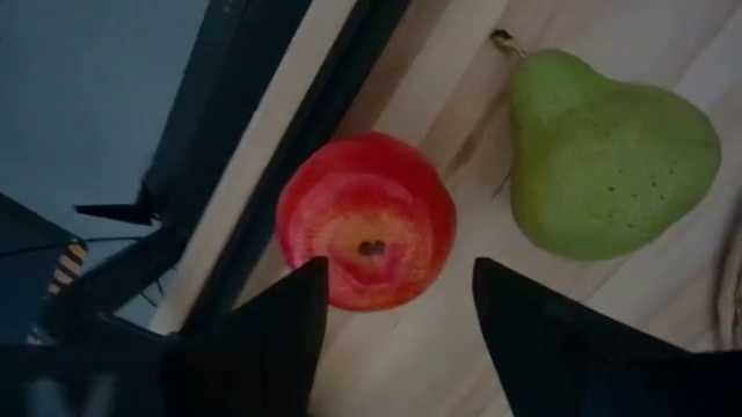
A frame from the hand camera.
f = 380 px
Using pixel coordinates with the origin at the top-left corner, does the pear have a larger x value than the red apple?
=> Yes.
Is it accurate to tell a viewer of this photo that the red apple sits on the left side of the pear?
=> Yes.
